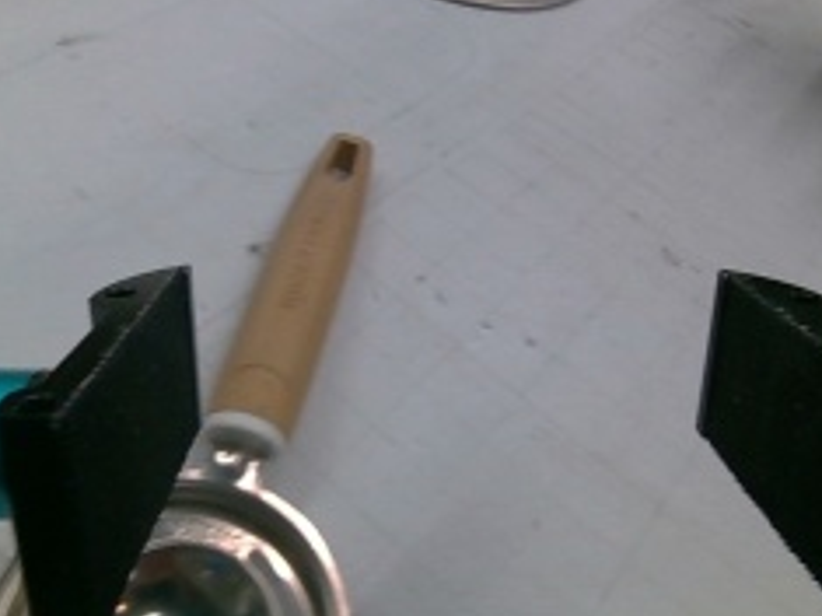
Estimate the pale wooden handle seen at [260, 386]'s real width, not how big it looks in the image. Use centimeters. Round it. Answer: Approximately 2 cm.
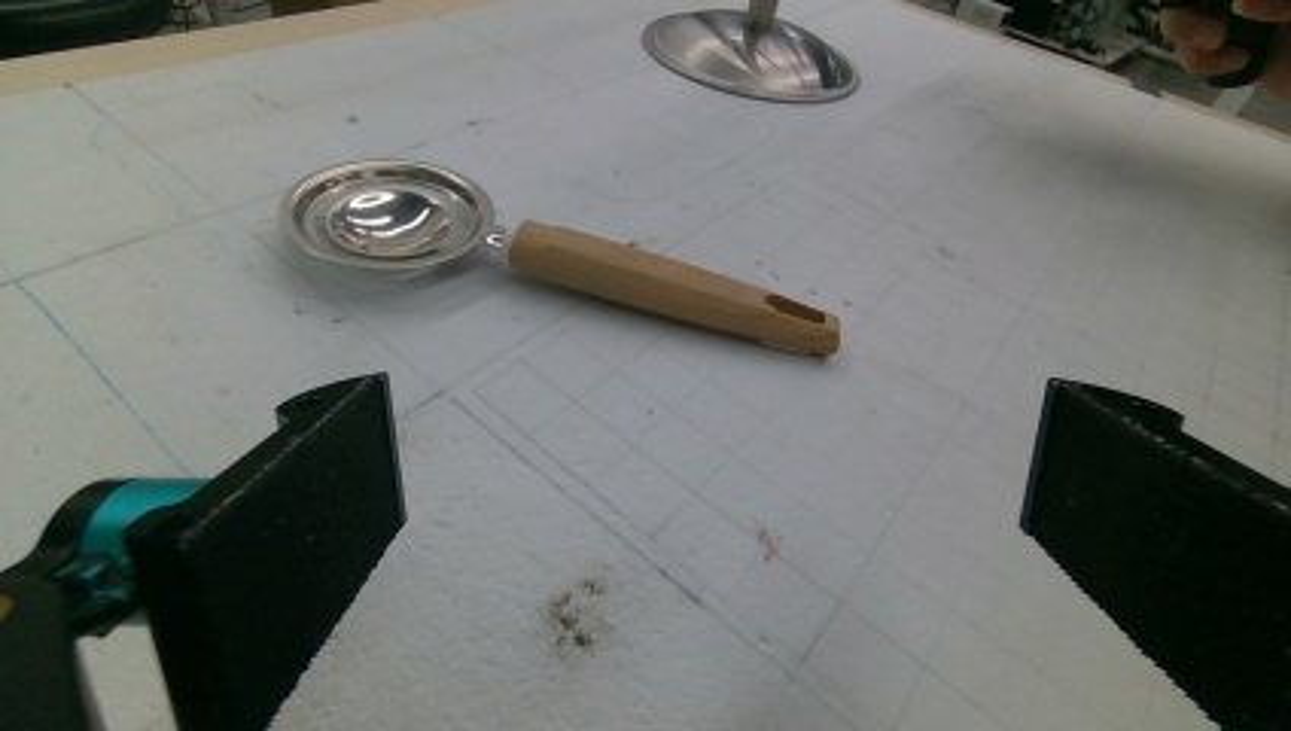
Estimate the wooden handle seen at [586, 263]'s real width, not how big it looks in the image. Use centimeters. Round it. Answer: Approximately 2 cm.
